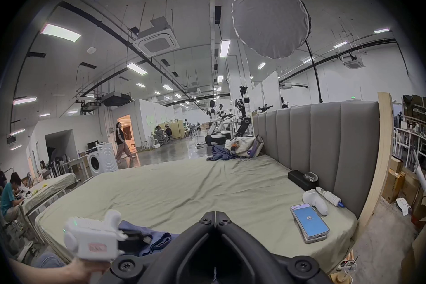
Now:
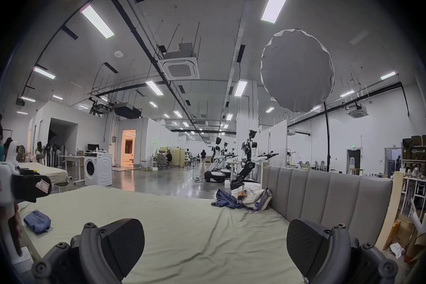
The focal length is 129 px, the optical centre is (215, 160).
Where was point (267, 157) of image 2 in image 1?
[262, 111]
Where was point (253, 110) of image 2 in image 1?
[243, 68]
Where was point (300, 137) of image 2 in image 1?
[298, 90]
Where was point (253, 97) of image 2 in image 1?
[241, 55]
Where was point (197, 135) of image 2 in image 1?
[192, 104]
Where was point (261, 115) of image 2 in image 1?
[253, 72]
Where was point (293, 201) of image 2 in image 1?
[282, 142]
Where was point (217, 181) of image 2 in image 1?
[218, 143]
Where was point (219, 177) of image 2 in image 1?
[220, 139]
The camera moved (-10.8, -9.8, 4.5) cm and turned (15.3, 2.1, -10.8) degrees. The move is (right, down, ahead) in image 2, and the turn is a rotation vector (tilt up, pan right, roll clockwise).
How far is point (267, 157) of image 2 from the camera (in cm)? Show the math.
Same point in image 1: (262, 111)
Lens distortion: too large to triangulate
Estimated depth ≈ 257.7 cm
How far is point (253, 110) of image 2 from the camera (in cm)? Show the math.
Same point in image 1: (243, 68)
Lens distortion: too large to triangulate
Estimated depth ≈ 623.2 cm
